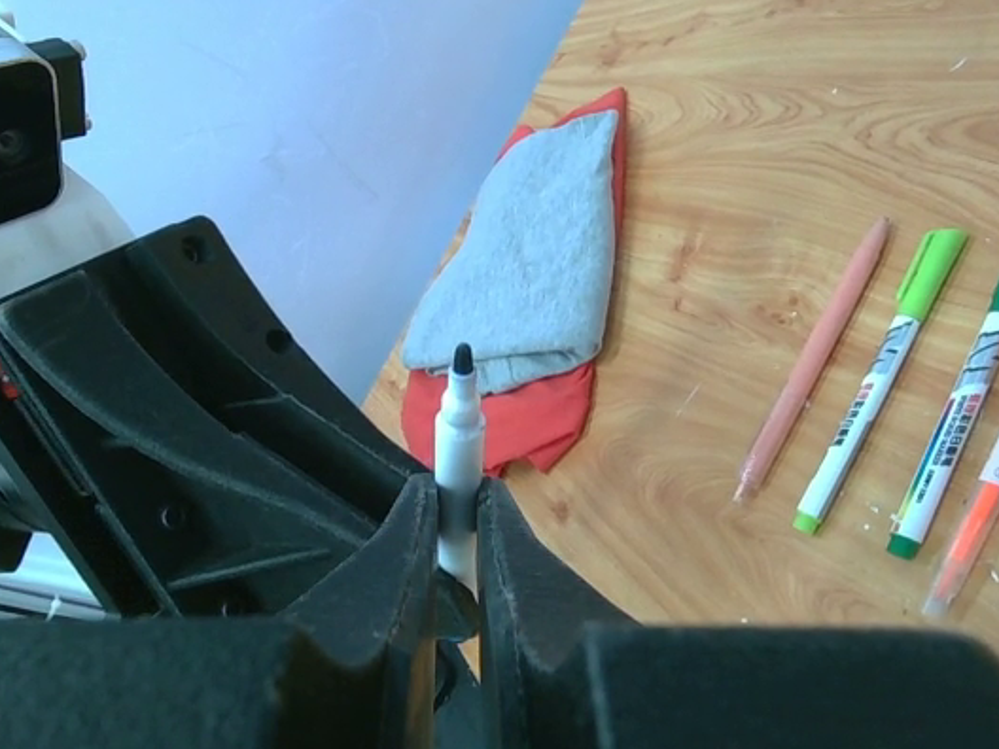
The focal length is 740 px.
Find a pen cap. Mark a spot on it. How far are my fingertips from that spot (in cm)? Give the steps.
Where the fingertips would meet: pixel (434, 493), depth ≈ 14.9 cm
Pen cap: pixel (939, 250), depth ≈ 30.3 cm
Forward = object depth - fingertip depth = 30.3 - 14.9 = 15.4 cm
Right of the fingertips ≈ 20.3 cm
Down from the fingertips ≈ -8.0 cm
Straight-line distance = sqrt(forward^2 + right^2 + down^2) = sqrt(15.4^2 + 20.3^2 + (-8.0)^2) = 26.7 cm
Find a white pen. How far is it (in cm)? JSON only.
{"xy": [460, 418], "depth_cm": 12.8}
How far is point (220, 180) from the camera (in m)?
0.681
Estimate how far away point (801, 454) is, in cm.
33.1
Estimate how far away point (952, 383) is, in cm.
28.8
